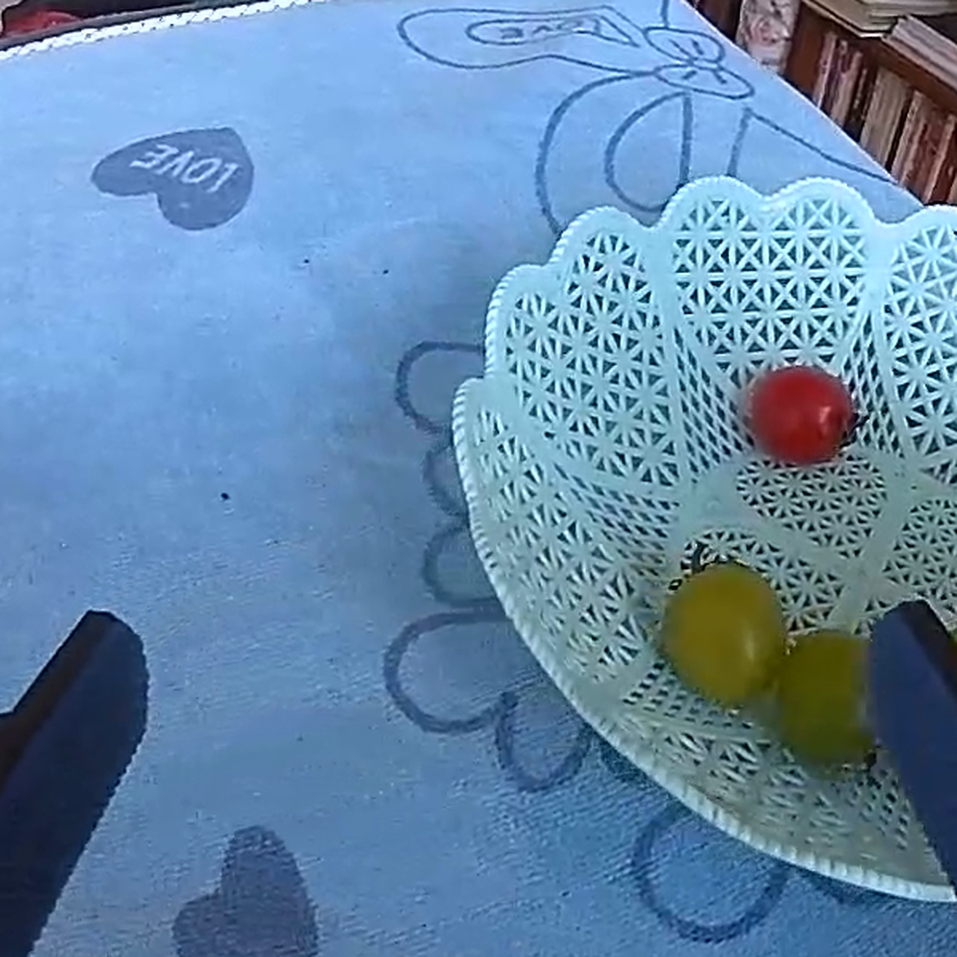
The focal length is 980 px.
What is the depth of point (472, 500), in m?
0.187
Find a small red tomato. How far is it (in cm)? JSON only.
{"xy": [795, 405], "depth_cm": 25.7}
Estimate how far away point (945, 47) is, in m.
1.508
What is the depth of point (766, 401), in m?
0.262
